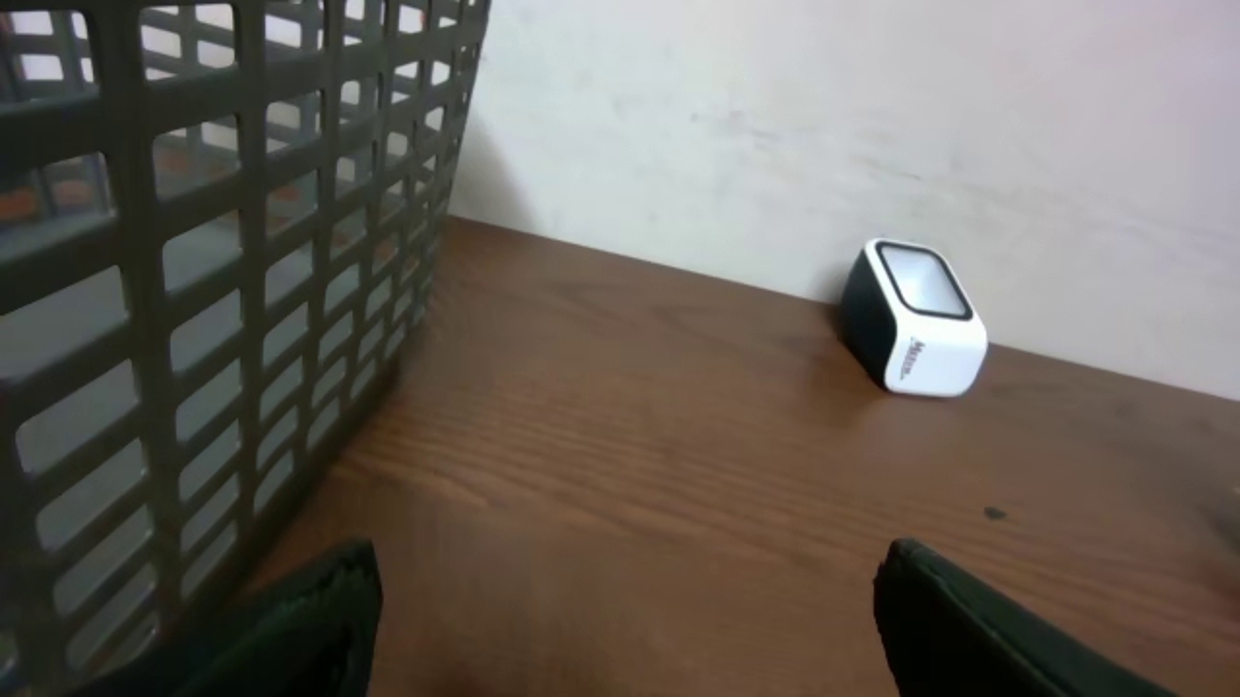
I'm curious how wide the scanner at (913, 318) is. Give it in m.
Around 0.124 metres across.
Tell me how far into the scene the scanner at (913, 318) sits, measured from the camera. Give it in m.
Estimated at 0.489 metres.
